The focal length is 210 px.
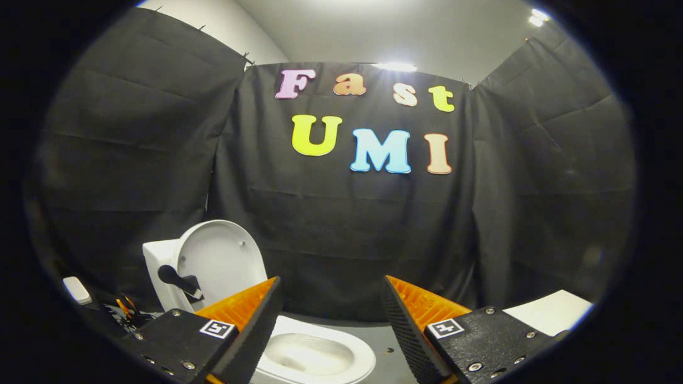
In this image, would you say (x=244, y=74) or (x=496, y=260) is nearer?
(x=496, y=260)

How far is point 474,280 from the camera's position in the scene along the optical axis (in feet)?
2.707

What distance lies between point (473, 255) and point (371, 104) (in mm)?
1264

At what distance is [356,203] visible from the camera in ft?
3.735

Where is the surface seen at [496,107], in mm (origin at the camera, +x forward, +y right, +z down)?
(961, 1024, -639)

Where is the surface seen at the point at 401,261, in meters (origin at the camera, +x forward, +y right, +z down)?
(1.061, 0.336, 0.447)

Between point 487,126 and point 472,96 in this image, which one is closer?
point 487,126

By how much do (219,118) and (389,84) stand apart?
1292 mm

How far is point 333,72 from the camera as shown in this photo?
1414mm

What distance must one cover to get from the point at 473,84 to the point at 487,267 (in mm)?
1833

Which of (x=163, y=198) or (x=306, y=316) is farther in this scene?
(x=306, y=316)

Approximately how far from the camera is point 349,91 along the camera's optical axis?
53.58 inches

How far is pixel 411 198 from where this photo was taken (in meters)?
1.130

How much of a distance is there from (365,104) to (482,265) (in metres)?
1.347

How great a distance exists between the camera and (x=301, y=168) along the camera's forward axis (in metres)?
1.211

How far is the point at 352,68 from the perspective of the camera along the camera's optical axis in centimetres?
141.8

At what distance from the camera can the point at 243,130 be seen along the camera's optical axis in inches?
47.92
